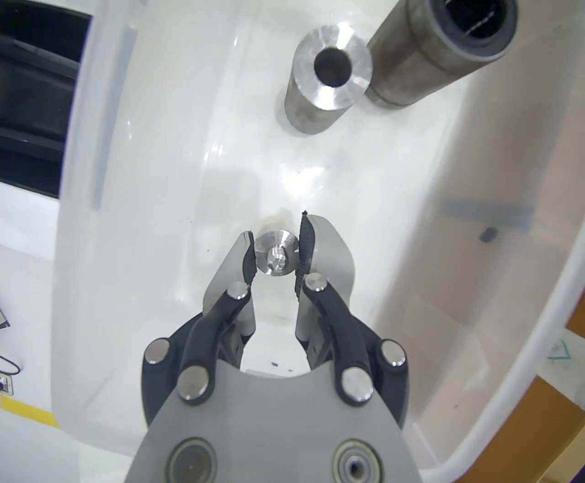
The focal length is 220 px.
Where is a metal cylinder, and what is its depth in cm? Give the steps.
Pixel: (332, 61)
Edge pixels: (296, 49), (350, 106)
Size in the image = √((350 − 296)² + (106 − 49)²) = 79 px
True size ≈ 3.5 cm
Depth = focal length × true size ÷ size in the image = 220 × 3.5 ÷ 79 = 9.7 cm
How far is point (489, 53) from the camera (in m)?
0.081
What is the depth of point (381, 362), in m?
0.067
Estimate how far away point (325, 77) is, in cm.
10.5
